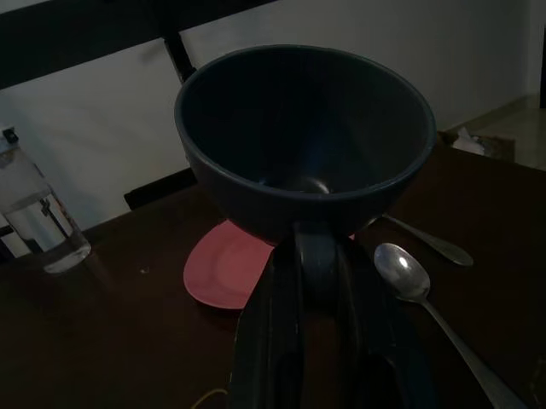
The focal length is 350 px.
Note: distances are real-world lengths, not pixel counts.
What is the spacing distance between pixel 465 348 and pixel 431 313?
3.7cm

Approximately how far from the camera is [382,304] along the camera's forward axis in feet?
0.245

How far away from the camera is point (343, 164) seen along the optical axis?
0.167 meters

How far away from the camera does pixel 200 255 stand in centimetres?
43.5

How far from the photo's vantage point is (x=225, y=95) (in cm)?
14.6

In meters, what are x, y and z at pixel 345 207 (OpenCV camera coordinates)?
(0.020, 0.001, 0.097)

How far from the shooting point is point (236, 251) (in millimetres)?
435

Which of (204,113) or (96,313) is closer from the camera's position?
(204,113)

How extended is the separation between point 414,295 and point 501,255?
0.088 metres

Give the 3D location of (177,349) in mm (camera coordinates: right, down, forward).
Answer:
(-88, 134, 318)

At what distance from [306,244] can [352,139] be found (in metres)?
0.084

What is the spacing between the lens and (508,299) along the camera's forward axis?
259mm

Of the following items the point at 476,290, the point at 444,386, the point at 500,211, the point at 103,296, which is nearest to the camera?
the point at 444,386

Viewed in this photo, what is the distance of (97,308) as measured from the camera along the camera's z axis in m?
0.424

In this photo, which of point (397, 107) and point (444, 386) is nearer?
point (397, 107)

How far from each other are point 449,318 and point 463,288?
0.114ft

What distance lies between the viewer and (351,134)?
0.160 meters

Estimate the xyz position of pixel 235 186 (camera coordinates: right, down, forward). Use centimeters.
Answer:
(-1.0, -0.5, 9.5)

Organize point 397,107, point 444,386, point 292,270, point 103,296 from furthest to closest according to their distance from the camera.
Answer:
point 103,296
point 444,386
point 397,107
point 292,270

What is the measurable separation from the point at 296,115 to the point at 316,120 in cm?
1.0

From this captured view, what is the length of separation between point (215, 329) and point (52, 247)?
1.157 ft

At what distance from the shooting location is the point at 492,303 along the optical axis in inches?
10.25

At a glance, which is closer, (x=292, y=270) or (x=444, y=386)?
(x=292, y=270)
